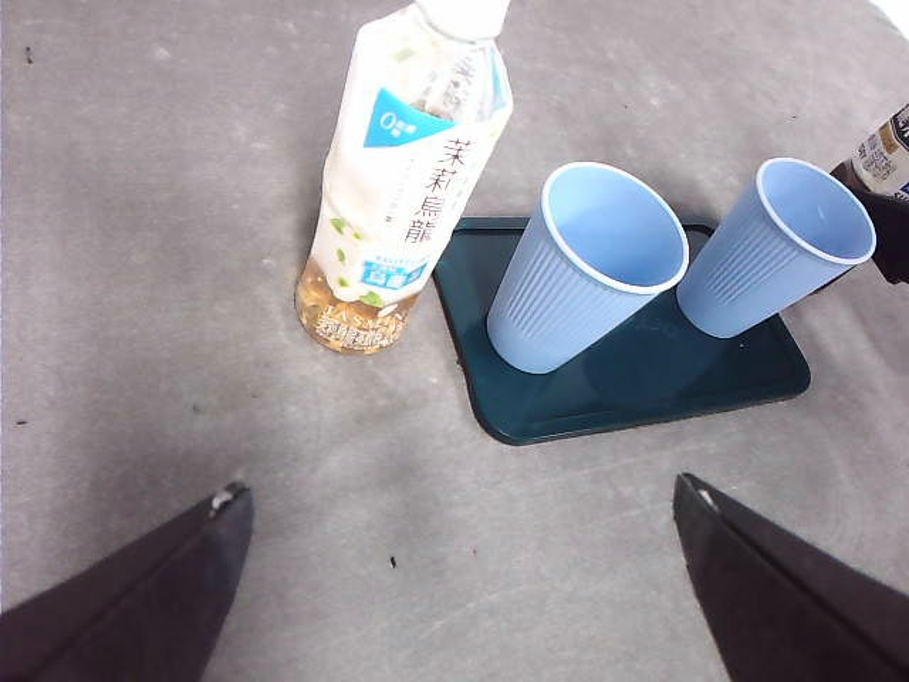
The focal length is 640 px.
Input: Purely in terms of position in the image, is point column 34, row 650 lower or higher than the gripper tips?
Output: Point column 34, row 650 is lower in the image.
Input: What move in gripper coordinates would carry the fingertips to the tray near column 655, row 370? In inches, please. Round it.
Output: It's 5 in right, 4 in down and 11 in forward.
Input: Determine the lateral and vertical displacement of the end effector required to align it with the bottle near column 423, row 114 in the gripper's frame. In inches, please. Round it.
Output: It's 1 in left and 3 in up.
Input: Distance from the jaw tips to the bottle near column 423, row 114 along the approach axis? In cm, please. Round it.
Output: It's 14 cm.
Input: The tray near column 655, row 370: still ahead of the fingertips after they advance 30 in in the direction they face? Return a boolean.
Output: False
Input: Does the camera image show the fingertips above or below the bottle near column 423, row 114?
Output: In the camera image, the fingertips are below the bottle near column 423, row 114.
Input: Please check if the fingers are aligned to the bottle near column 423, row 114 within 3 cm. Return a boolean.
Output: False
